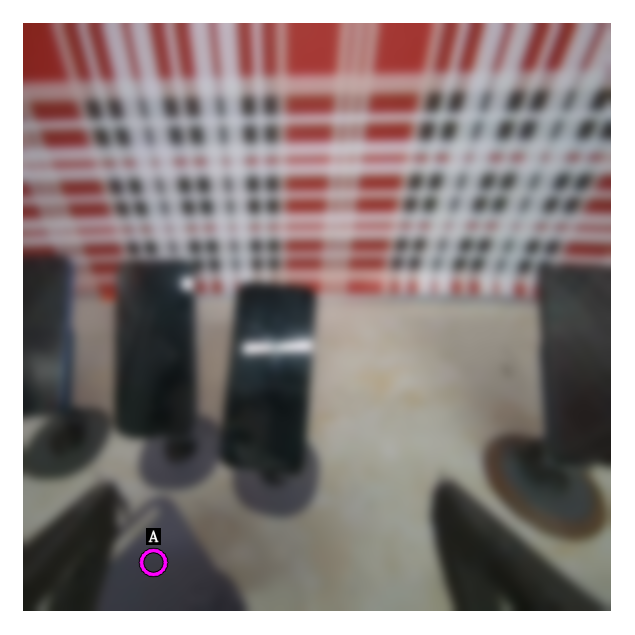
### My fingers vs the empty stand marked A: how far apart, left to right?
6.7 cm to the left

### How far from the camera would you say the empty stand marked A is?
18.6 cm

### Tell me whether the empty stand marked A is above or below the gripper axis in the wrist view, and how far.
11.3 cm down

